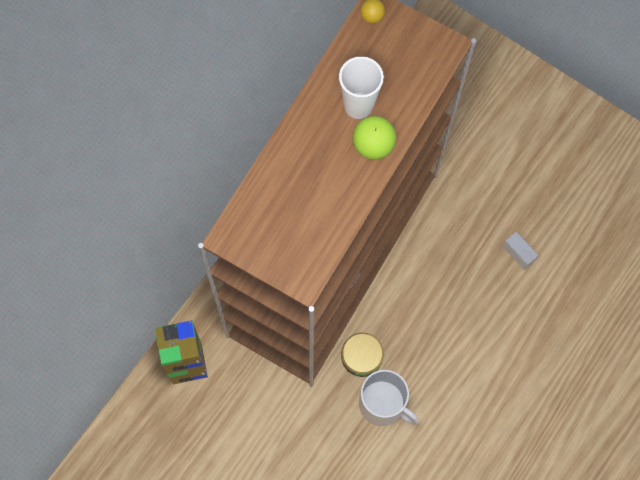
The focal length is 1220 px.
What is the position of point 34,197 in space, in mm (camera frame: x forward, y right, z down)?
(3372, -787, -117)

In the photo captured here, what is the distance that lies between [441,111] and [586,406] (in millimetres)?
722

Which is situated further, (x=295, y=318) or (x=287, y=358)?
(x=287, y=358)

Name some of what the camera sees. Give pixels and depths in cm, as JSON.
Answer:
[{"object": "can", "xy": [362, 354], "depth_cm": 242.8}, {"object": "box", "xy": [181, 352], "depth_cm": 224.9}]

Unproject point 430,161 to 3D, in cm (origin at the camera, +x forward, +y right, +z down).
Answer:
(240.8, 21.8, -15.5)

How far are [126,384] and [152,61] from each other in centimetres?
132.4

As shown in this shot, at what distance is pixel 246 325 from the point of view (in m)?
2.31

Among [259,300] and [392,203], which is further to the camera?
[392,203]

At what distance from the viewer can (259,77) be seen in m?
3.48

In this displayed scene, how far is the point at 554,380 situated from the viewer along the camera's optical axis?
245.1 cm

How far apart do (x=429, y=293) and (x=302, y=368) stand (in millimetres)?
304

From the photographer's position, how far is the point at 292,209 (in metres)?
1.88

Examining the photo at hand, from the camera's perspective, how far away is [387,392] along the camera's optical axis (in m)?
2.44

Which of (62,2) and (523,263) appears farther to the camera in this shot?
(62,2)

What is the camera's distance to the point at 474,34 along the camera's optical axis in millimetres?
2675

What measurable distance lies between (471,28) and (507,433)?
0.89m

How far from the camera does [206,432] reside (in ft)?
7.93

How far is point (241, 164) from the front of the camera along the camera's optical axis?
11.171 feet
